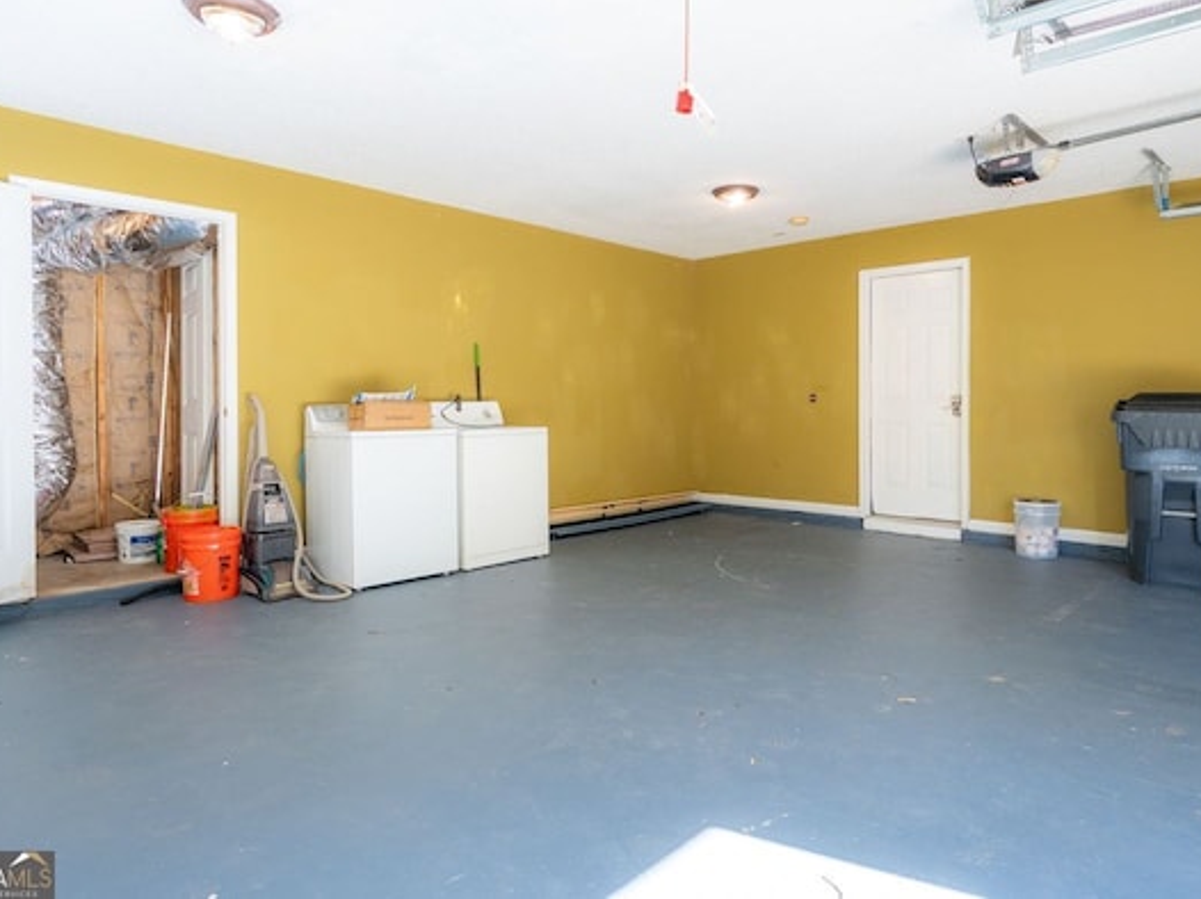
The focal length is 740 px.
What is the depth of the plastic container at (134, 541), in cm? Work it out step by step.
Edge pixels: (114, 535), (161, 535)
Actual span ≈ 29.1 cm
Span in the image = 161 - 114 = 47 px
Distance from the camera = focal length · actual span / span in the image = 740 · 29.1 / 47 = 458.2 cm
